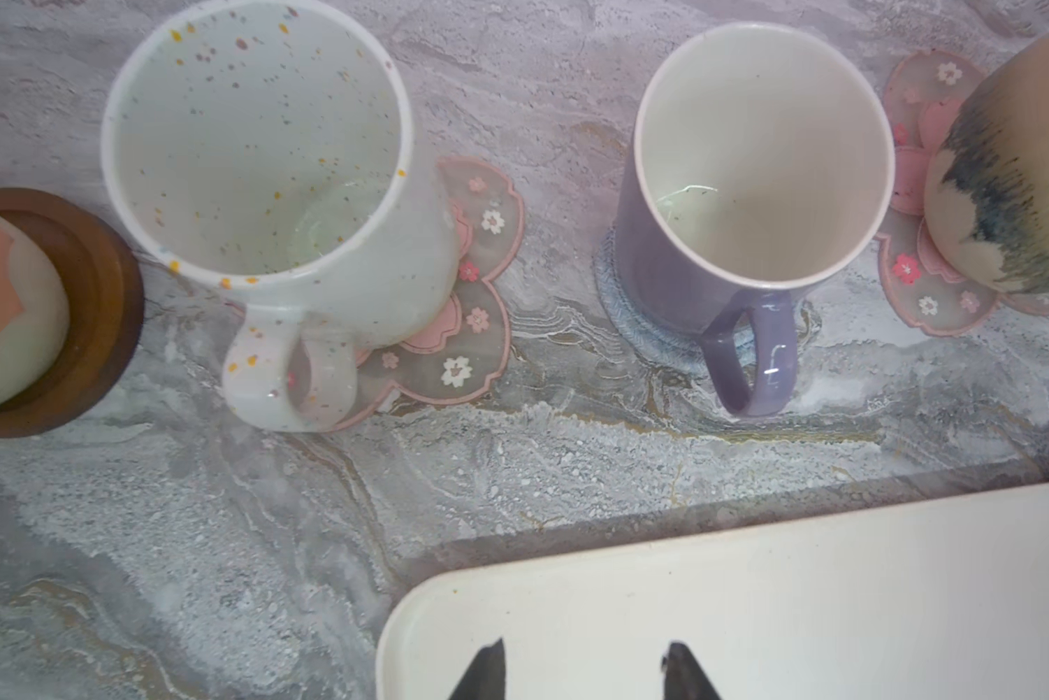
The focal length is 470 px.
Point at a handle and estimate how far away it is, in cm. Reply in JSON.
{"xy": [257, 362], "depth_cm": 14.0}
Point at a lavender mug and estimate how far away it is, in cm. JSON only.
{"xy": [723, 199], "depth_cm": 24.2}
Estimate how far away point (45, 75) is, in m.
0.243
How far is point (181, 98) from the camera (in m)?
0.154
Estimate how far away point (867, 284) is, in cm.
24.9
